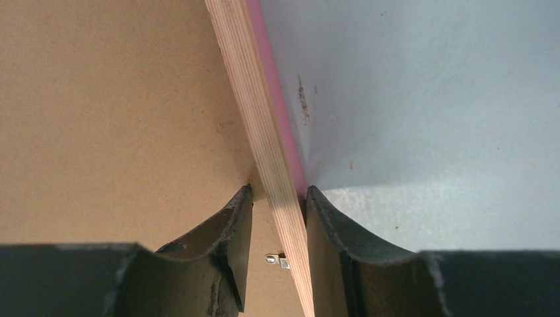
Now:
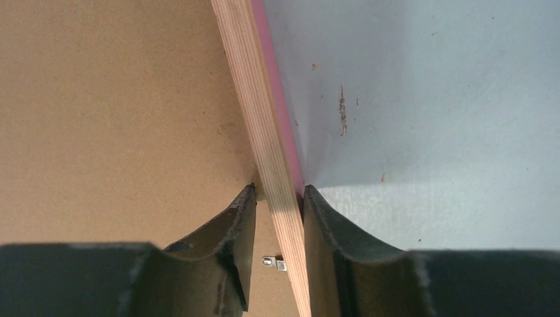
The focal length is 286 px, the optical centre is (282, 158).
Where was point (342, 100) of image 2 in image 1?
[300, 88]
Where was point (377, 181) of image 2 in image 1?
[345, 170]
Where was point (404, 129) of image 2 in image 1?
[366, 115]
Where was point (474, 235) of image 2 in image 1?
[451, 220]
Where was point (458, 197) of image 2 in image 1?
[430, 181]
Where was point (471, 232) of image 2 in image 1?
[448, 217]
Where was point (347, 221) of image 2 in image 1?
on the gripper
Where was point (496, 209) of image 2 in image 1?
[470, 192]
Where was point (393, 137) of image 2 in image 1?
[356, 124]
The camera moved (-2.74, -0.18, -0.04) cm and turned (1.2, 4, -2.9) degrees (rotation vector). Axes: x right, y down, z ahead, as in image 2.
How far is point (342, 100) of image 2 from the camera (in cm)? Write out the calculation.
In image 1: (300, 88)
Lens distortion: small
With the camera's turn undone = (300, 88) rotated by (-1.2, -4, 2.9) degrees = (283, 95)
Disparity in x = 283 - 342 = -59 px
Pixels from centre = 283 - 282 = 1 px
Depth = (focal length * move right - pixels from centre * move ahead) / disparity = (286 * (-2.74) - 1 * (-0.04)) / (-59) = (-783.64 - (-0.04)) / (-59) = -783.6 / (-59) = 13.3 cm
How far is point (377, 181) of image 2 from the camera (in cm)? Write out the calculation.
In image 1: (345, 170)
Lens distortion: small
With the camera's turn undone = (345, 170) rotated by (-1.2, -4, 2.9) degrees = (324, 178)
Disparity in x = 324 - 377 = -53 px
Pixels from centre = 324 - 282 = 42 px
Depth = (focal length * move right - pixels from centre * move ahead) / disparity = (286 * (-2.74) - 42 * (-0.04)) / (-53) = (-783.64 - (-1.68)) / (-53) = -781.96 / (-53) = 14.8 cm
